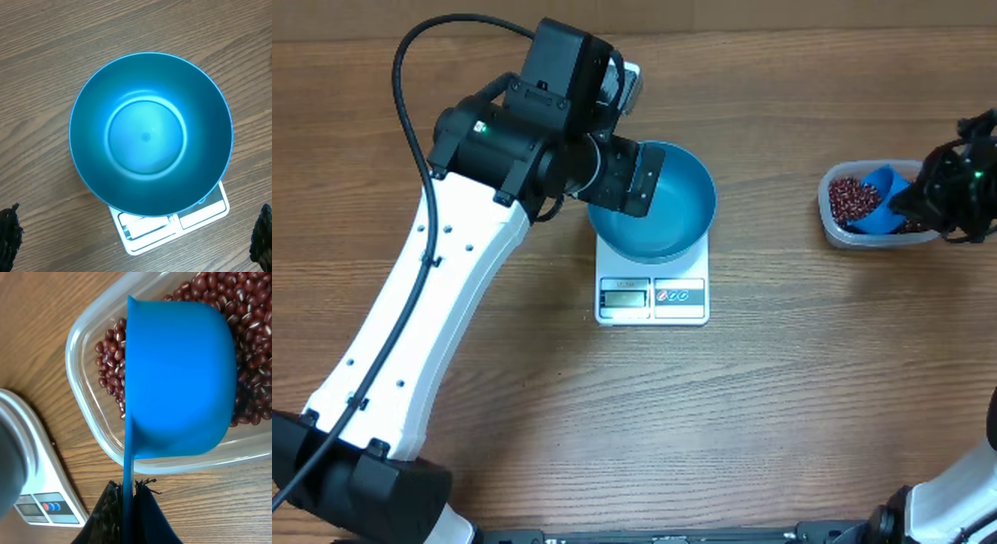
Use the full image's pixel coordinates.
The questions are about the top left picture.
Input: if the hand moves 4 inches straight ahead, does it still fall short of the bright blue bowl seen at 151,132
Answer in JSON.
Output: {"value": true}
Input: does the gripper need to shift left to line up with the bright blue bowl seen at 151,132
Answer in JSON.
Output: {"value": false}
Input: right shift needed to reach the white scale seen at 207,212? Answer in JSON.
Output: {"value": true}
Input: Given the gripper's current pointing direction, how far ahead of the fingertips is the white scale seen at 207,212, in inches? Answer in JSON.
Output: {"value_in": 7.2}
